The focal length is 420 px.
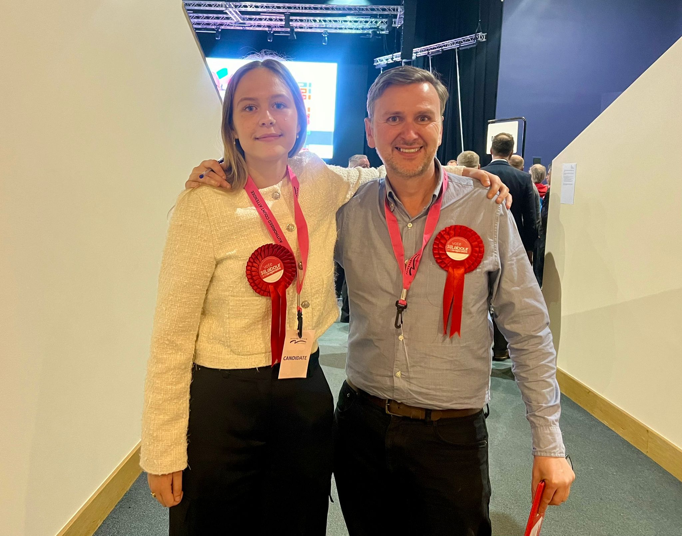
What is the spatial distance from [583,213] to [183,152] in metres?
2.74

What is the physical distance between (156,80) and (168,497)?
2017 millimetres

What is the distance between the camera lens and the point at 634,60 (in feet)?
22.7

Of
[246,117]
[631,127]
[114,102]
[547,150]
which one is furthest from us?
[547,150]

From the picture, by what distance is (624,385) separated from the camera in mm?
2555

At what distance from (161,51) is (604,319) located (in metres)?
3.10

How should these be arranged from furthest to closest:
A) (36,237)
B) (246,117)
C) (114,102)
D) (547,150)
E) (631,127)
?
1. (547,150)
2. (631,127)
3. (114,102)
4. (36,237)
5. (246,117)

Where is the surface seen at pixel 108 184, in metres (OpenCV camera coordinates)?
(-0.99, -0.36, 1.79)

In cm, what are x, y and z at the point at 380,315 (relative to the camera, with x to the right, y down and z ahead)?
(12, 14, 124)

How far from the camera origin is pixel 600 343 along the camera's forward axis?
9.07 ft

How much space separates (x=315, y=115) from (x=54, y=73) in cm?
653

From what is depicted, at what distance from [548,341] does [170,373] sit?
1006 millimetres

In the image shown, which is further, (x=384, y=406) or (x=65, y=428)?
(x=65, y=428)

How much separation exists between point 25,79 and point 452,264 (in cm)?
142

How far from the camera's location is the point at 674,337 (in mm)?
2203

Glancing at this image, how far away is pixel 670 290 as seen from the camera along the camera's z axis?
2.24 m

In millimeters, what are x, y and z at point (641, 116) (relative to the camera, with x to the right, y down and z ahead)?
(1756, -885, 2463)

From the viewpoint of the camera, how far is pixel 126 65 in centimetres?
192

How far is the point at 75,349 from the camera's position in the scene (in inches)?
63.2

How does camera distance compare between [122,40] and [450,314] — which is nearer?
[450,314]

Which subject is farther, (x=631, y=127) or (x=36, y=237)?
(x=631, y=127)

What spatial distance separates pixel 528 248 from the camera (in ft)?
11.2

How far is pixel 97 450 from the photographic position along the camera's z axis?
5.90 ft
